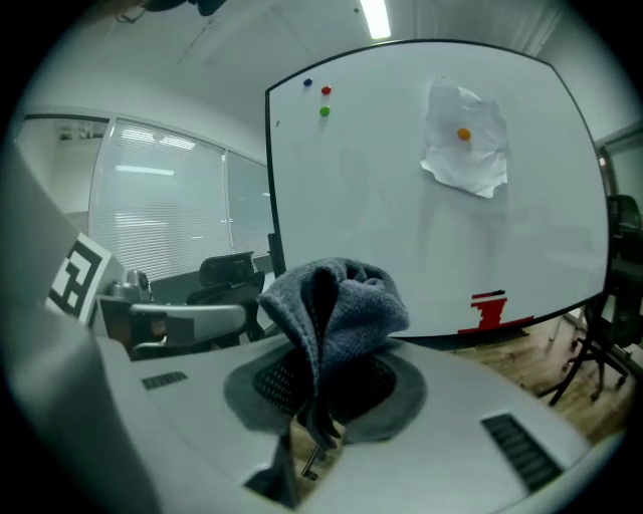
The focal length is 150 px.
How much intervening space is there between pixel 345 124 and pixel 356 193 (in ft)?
0.64

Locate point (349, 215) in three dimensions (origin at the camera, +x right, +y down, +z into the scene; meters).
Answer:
(0.053, -0.099, 0.351)

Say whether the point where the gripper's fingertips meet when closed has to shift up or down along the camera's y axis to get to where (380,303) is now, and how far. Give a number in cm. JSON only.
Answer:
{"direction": "up", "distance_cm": 3.1}

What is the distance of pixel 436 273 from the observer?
293mm

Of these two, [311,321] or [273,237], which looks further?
[273,237]

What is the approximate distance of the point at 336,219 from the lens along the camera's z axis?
36.4 centimetres

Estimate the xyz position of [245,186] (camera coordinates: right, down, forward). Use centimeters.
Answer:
(-107.0, -93.3, 175.9)

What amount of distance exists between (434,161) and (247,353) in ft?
1.38

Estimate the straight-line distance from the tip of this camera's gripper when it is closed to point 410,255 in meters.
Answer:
0.28

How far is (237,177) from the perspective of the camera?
1632 mm

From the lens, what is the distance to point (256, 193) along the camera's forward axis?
6.350 feet

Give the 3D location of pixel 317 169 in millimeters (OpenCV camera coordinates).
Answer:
(-23, -229, 363)

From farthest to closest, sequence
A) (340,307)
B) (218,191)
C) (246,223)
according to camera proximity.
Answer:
1. (246,223)
2. (218,191)
3. (340,307)

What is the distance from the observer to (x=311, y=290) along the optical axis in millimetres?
75

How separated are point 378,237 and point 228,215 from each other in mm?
1791

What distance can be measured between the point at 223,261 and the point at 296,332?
784mm

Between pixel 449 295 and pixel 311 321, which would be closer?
pixel 311 321

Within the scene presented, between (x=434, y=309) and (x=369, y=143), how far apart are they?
16.69 inches

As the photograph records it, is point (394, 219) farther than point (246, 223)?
No

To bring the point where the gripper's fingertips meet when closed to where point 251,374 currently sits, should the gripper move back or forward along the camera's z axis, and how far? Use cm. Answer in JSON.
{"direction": "back", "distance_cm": 5.9}

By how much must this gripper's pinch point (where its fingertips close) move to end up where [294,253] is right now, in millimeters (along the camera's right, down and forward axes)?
(-83, -62, 316)

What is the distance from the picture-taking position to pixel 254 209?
189.9 cm

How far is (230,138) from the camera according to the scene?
1.44m

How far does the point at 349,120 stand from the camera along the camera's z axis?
12.28 inches

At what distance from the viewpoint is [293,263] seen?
42.7 cm

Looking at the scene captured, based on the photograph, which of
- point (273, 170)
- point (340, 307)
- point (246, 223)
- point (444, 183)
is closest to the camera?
point (340, 307)

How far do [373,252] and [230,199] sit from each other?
6.126 ft
